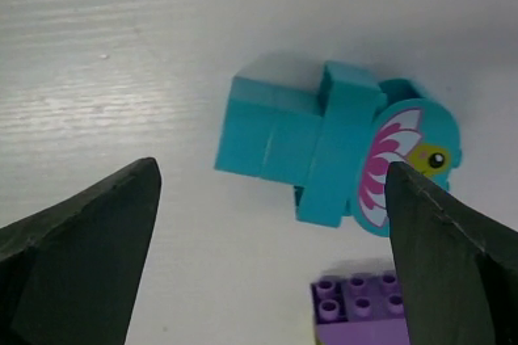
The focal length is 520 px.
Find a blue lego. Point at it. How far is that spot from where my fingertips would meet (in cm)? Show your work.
Where the fingertips would meet: pixel (269, 173), depth ≈ 14.9 cm
Blue lego: pixel (328, 143), depth ≈ 20.7 cm
Ahead = object depth - fingertip depth = 20.7 - 14.9 = 5.8 cm
Right of the fingertips ≈ 2.1 cm
Down from the fingertips ≈ -0.5 cm
Total distance = √(ahead² + right² + down²) = √(5.8² + 2.1² + (-0.5)²) = 6.2 cm
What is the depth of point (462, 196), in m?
0.253
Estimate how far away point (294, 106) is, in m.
0.209
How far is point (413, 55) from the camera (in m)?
0.229
